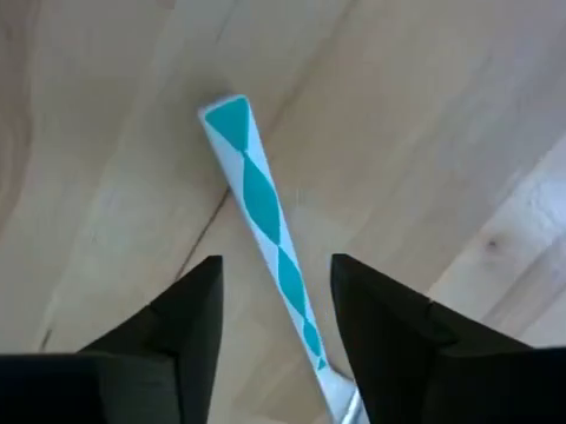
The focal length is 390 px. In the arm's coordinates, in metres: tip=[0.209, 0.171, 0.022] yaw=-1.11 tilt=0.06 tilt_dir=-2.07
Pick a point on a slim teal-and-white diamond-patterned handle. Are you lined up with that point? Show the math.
Slim teal-and-white diamond-patterned handle: at (262, 218)
Spot straight below the gripper: (278, 237)
Gap right in the image ≈ -0.006 m
Gap up in the image ≈ 0.008 m
Image right, in the arm's axes = (cos(yaw), sin(yaw)) = (cos(-1.11), sin(-1.11)) = (0.445, -0.896)
Image up, in the arm's axes = (-sin(yaw), cos(yaw)) = (0.896, 0.445)
Move = gap right * image right + gap up * image up = -0.006 * (0.445, -0.896) + 0.008 * (0.896, 0.445) = (0.004, 0.009) m
Target = tip + move = (0.209, 0.171) + (0.004, 0.009) = (0.213, 0.180) m
Length of the move = sqrt(0.004^2 + 0.009^2) = 0.010 m
Lined up (within 0.02 m)? 0.010 < 0.02, so yes
